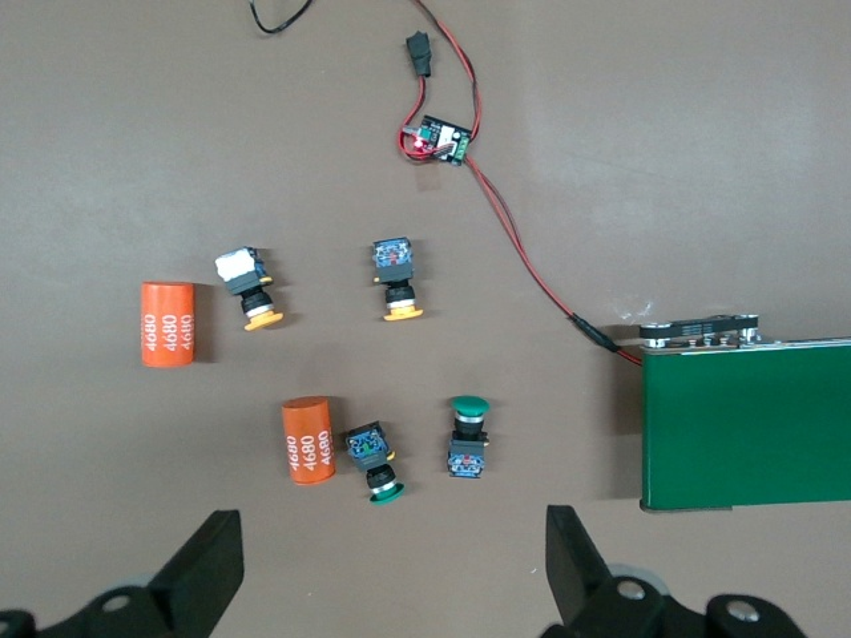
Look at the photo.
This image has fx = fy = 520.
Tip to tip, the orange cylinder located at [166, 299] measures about 8.1 cm.
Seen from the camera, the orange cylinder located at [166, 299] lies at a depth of 49.0 cm.
